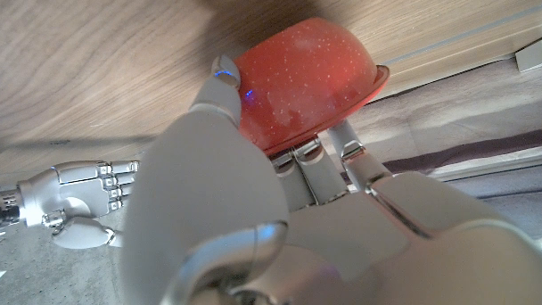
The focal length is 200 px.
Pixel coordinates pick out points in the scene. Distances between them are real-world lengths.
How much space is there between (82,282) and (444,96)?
45.74 inches

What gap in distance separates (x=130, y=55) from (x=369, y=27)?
0.225 metres

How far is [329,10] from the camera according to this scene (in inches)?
6.66

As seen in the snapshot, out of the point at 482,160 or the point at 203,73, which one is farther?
the point at 482,160

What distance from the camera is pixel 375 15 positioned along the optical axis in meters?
0.194

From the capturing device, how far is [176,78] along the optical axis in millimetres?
207

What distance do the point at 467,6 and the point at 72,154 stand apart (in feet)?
2.051

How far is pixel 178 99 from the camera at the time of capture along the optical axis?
25.7 centimetres

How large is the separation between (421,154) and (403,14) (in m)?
0.412

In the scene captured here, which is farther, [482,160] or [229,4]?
[482,160]

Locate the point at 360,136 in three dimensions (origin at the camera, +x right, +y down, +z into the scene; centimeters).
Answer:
(25.2, -4.0, 56.7)

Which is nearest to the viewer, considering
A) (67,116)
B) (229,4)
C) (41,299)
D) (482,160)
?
(229,4)

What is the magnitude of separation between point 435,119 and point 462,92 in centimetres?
8.1

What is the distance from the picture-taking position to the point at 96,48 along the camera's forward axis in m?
0.143

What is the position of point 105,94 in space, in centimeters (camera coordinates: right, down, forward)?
(-17.1, -5.4, 20.2)

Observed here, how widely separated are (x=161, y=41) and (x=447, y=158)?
0.616 m

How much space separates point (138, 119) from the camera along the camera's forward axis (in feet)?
0.933

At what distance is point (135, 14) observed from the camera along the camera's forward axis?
0.125m

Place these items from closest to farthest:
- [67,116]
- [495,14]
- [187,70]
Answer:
[187,70], [67,116], [495,14]

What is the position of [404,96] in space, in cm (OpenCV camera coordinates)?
(35.5, -13.6, 54.1)

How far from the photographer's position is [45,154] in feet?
1.099

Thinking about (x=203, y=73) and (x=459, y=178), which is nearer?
(x=203, y=73)

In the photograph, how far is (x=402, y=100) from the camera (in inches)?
21.30
